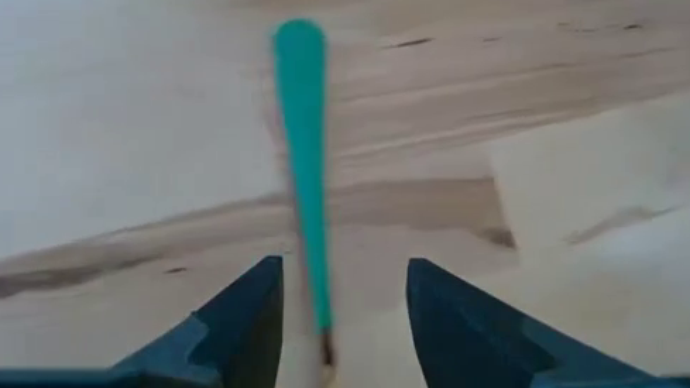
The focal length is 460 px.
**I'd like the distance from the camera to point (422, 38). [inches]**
6.6 inches

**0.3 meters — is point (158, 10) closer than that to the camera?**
Yes

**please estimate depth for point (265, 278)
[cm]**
8.9 centimeters

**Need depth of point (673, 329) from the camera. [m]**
0.179 meters

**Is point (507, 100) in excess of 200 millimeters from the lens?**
No

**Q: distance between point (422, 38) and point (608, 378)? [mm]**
133 millimeters

